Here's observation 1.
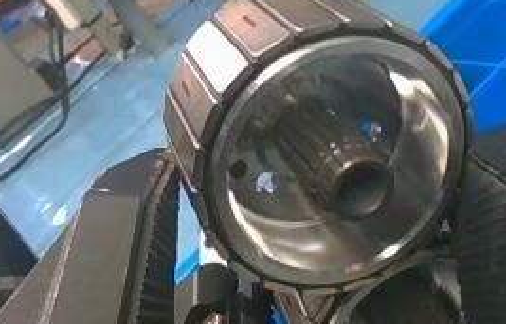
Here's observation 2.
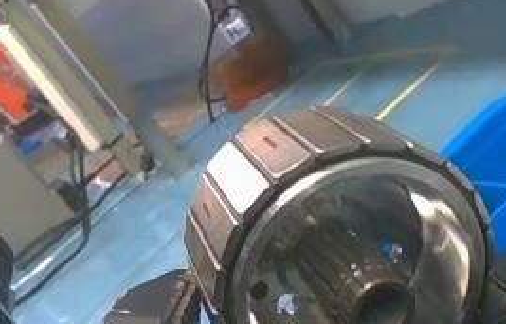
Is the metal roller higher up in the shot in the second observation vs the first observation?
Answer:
no
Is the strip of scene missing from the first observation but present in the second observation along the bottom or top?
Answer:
top
